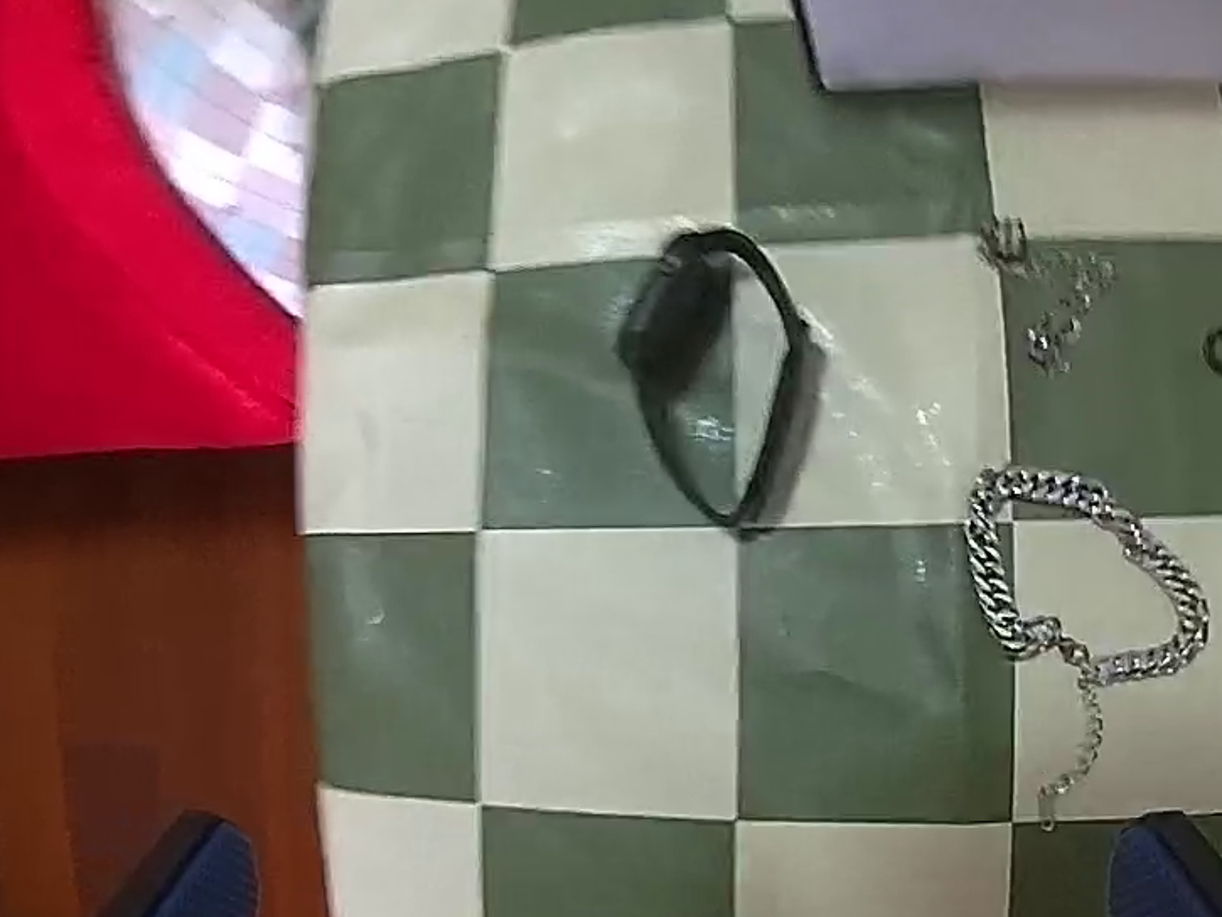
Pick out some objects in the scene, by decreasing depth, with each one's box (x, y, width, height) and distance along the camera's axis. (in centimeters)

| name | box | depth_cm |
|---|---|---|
| black smartwatch | [615, 228, 204, 308] | 27.3 |
| silver necklace | [979, 216, 137, 158] | 26.9 |
| silver necklace | [964, 467, 246, 359] | 26.2 |

